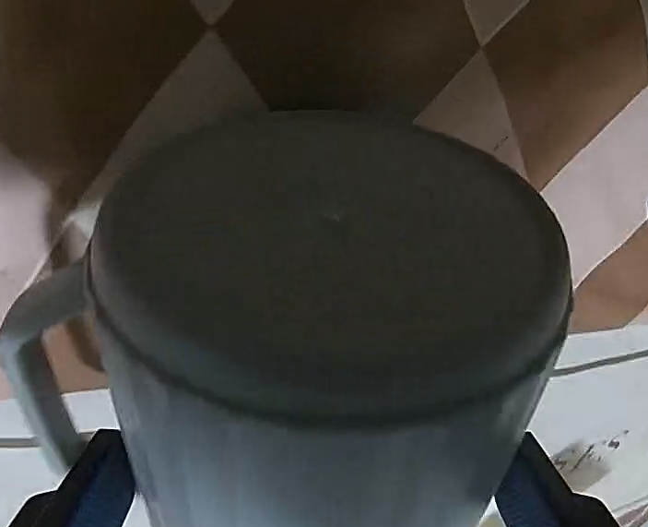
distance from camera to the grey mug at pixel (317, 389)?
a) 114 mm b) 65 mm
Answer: b
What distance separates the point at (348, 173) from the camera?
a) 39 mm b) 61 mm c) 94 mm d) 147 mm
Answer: c
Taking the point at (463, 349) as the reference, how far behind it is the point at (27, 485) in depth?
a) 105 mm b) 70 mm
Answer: a
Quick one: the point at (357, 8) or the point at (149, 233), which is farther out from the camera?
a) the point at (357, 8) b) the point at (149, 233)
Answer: a
